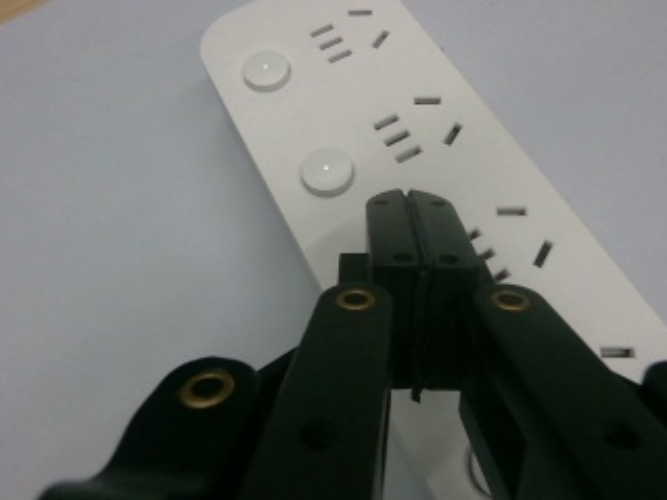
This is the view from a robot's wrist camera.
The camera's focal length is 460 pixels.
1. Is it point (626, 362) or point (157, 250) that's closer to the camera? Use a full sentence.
Between point (626, 362) and point (157, 250), the lens is nearest to point (626, 362).
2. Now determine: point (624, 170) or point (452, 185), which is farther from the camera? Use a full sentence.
Of point (624, 170) and point (452, 185), the more remote from the camera is point (624, 170).
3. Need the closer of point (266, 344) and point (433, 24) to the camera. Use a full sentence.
The nearer to the camera, of point (266, 344) and point (433, 24), is point (266, 344).
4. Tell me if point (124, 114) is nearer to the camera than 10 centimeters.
no
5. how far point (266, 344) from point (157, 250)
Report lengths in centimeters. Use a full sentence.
The distance of point (266, 344) from point (157, 250) is about 5.2 centimeters.
